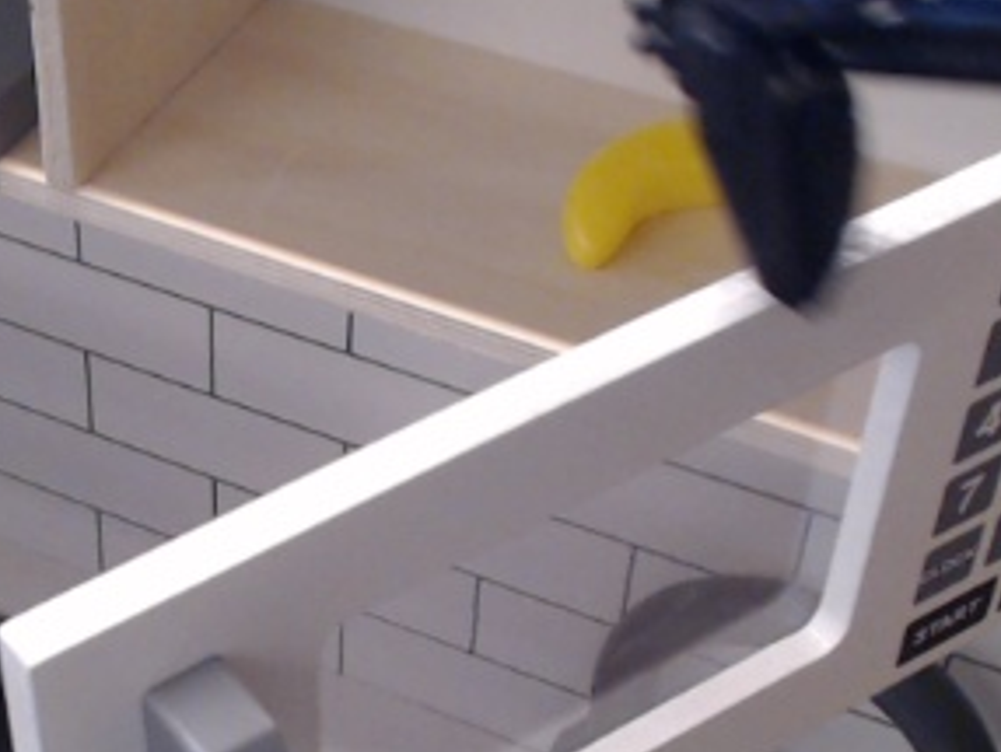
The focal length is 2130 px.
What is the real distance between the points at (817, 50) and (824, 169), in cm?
2.6
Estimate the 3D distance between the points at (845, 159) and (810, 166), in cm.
1.7
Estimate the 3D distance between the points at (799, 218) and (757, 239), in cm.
0.7
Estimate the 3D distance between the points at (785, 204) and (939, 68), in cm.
3.0
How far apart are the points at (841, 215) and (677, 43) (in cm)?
4.4
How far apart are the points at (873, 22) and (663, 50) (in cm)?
3.3
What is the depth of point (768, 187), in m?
0.312
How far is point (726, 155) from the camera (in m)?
0.311
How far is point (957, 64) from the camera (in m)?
0.291
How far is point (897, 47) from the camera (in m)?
0.294
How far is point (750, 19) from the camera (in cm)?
29.5
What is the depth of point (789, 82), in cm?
29.9
